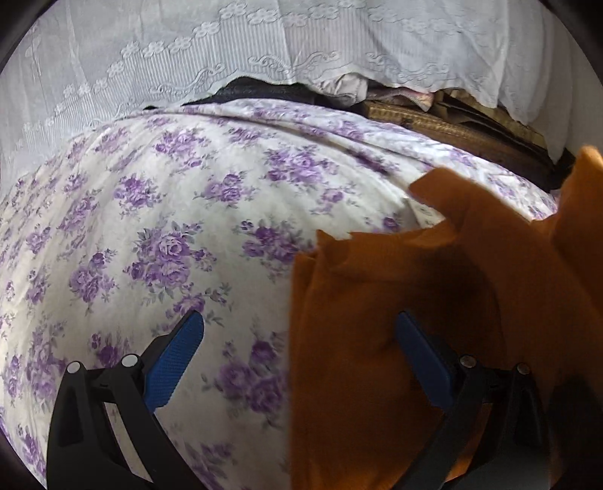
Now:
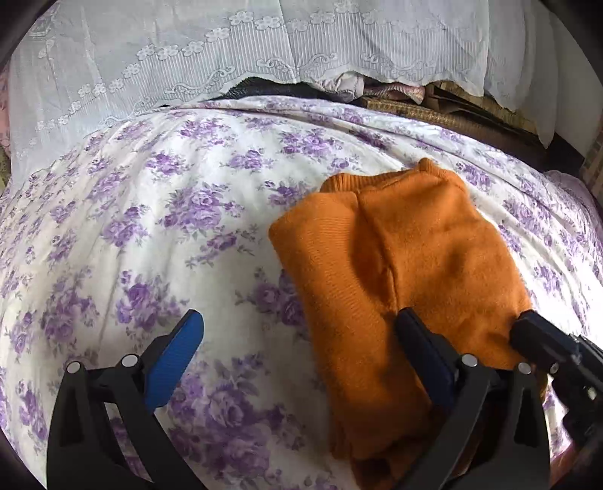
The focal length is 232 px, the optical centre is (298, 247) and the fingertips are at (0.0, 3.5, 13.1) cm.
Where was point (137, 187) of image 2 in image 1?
[104, 224]
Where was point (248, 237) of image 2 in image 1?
[219, 300]
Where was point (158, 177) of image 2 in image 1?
[126, 211]
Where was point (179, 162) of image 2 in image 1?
[151, 189]
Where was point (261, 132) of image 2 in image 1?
[244, 149]
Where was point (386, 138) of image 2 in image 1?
[390, 162]
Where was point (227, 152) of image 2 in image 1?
[203, 177]
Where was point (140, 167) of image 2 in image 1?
[109, 195]
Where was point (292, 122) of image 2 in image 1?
[282, 135]
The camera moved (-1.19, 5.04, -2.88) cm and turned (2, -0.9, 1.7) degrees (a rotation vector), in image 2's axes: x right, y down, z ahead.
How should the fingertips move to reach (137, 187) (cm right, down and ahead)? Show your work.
Same point in image 1: (104, 224)
Lens distortion: too large to triangulate
Depth ≈ 18.9 cm
Right of the camera ≈ -16.3 cm
Down from the camera ≈ -6.1 cm
Offset = (right, down, depth) - fingertips = (-16.3, -6.1, 18.9) - (0.0, 3.5, 13.1) = (-16.3, -9.6, 5.8) cm
Between the fingers? no
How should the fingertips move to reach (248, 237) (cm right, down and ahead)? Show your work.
Same point in image 1: (219, 300)
Lens distortion: small
With the camera's turn undone = (219, 300) rotated by (-2, 0.9, -1.7) degrees = (224, 311)
Parallax in y = 311 - 237 = 74 px
Pixels from centre = 311 - 247 = 64 px
Depth = (focal length × move down - pixels from centre × move ahead) / parallax = (232 × 5.04 - 64 × (-2.88)) / 74 = (1169.28 - (-184.32)) / 74 = 1353.6 / 74 = 18.3 cm
Right of the camera = (x - centre x) × depth / focal length = (248 - 298) × 18.3 / 232 = -3.9 cm
Down from the camera = (y - centre y) × depth / focal length = (237 - 247) × 18.3 / 232 = -0.8 cm
Offset = (right, down, depth) - fingertips = (-3.9, -0.8, 18.3) - (0.0, 3.5, 13.1) = (-3.9, -4.3, 5.2) cm
Between the fingers? no
